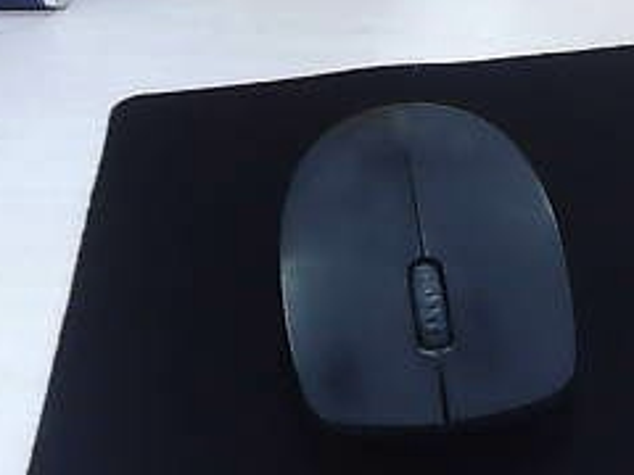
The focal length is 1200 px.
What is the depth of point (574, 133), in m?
0.326
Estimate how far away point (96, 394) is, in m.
0.271
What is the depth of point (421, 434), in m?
0.247
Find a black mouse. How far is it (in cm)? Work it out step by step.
Pixel: (423, 270)
Edges: (283, 289), (562, 242)
Size in pixels = sqrt((562 - 283)**2 + (289 - 242)**2) = 283 px
Actual size ~ 6.1 cm
Distance from the camera = focal length * actual size / size in pixels = 1200 * 6.1 / 283 = 25.9 cm
